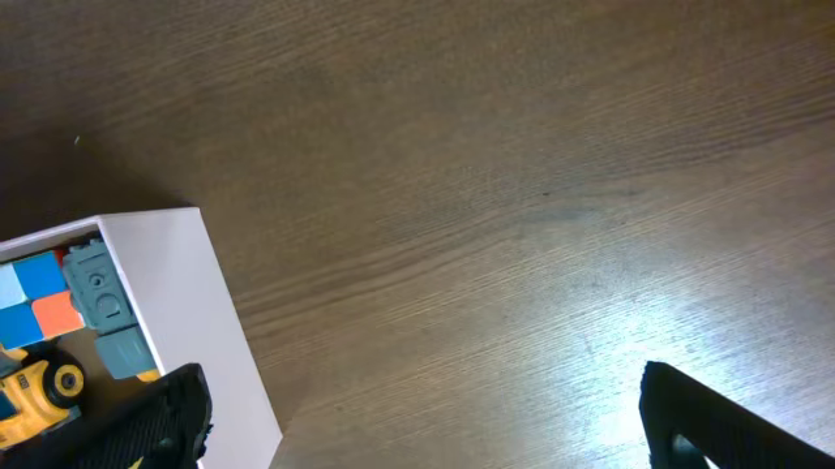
In the eye-in-hand camera, the up/down gap between the gripper's aim and the yellow toy vehicle at 42,388 is 13 cm down.
In the gripper's forward direction, the gap from the tips to the yellow toy vehicle at 42,388 measures 13 cm.
The lateral correction needed for the multicoloured cube at 39,314 is to the left.
